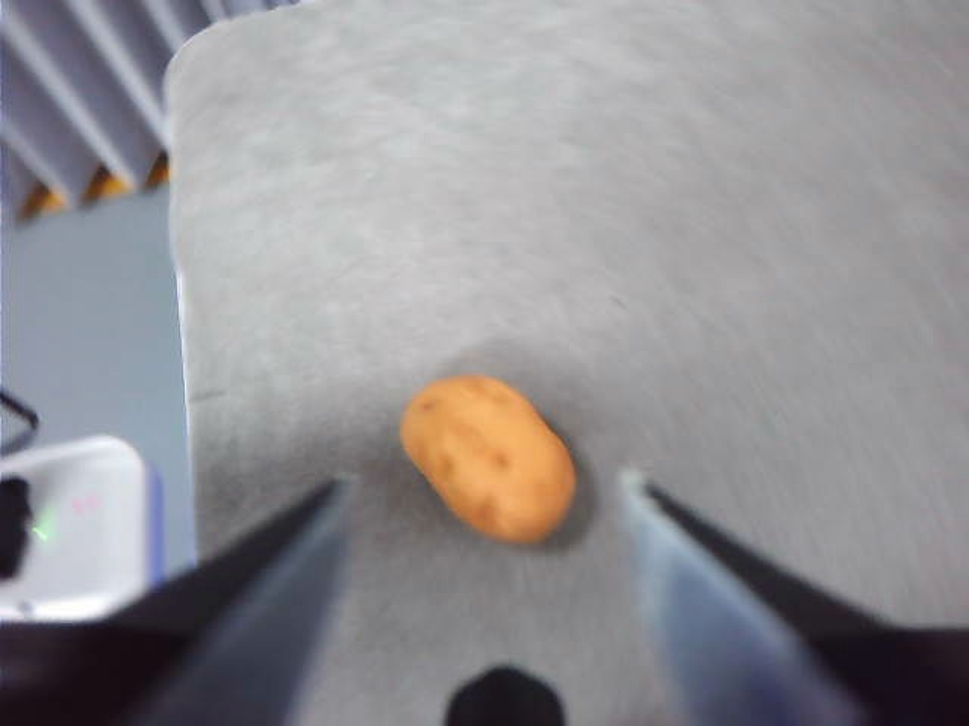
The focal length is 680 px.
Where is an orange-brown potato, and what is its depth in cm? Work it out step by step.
Pixel: (488, 456)
Opposite edges: (429, 386), (555, 531)
Size in pixels = √((555 - 429)² + (531 - 386)²) = 192 px
Actual size ≈ 8.9 cm
Depth = focal length · actual size / size in pixels = 680 · 8.9 / 192 = 31.5 cm
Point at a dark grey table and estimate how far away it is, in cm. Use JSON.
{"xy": [725, 227], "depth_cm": 40.8}
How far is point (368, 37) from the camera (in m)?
0.51
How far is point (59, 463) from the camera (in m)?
0.36
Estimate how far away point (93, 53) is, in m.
1.17
